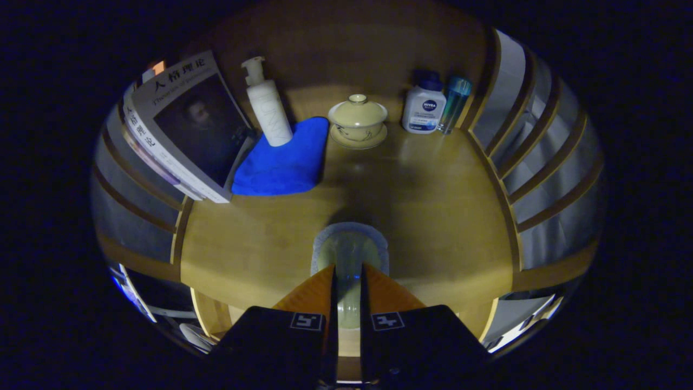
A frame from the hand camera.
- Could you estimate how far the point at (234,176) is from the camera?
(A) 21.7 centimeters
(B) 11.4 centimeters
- A
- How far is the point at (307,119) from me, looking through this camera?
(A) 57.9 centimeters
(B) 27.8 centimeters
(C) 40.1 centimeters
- B
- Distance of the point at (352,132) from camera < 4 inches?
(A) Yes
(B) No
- B
